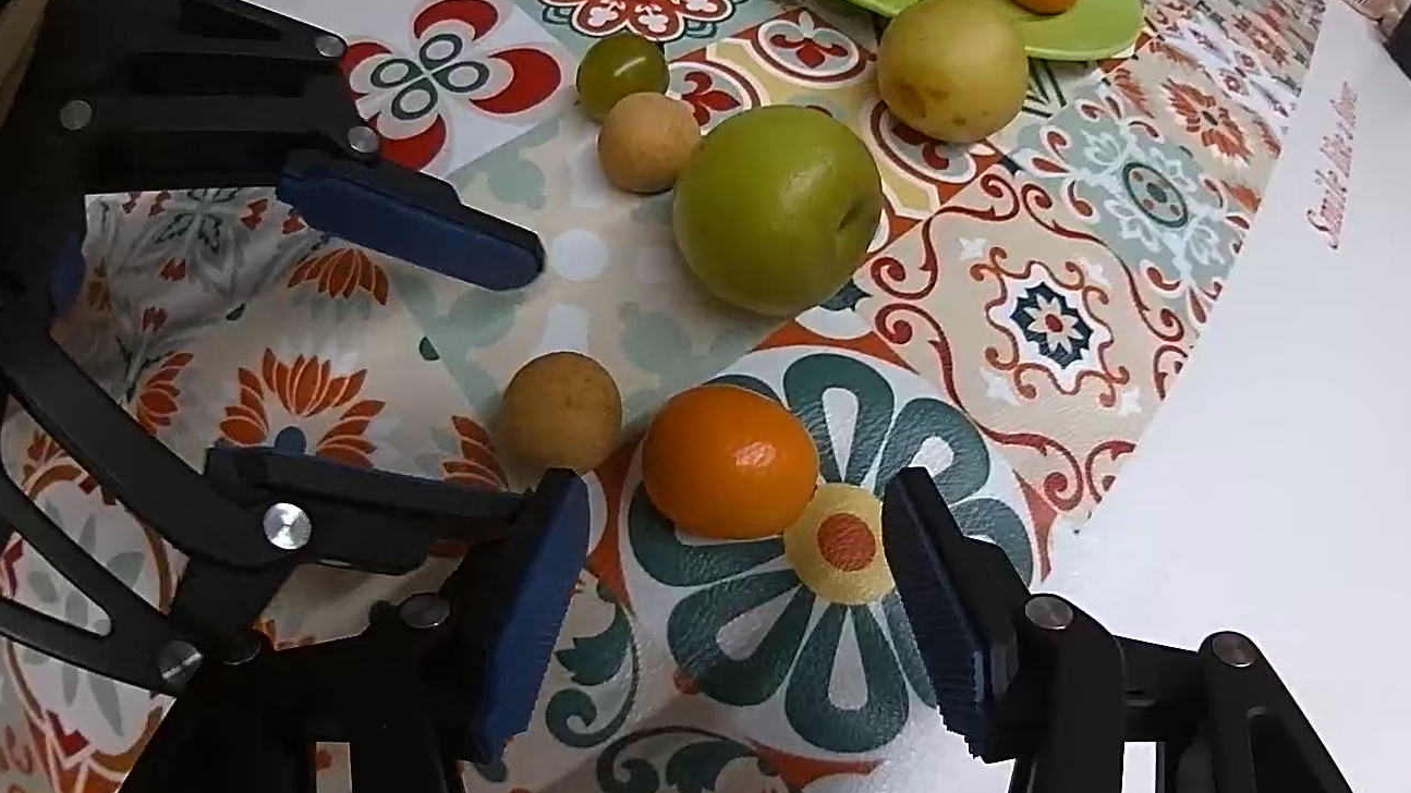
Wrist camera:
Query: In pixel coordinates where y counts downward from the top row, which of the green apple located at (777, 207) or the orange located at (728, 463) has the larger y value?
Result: the orange
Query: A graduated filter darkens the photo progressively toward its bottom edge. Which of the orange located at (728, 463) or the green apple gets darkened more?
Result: the orange
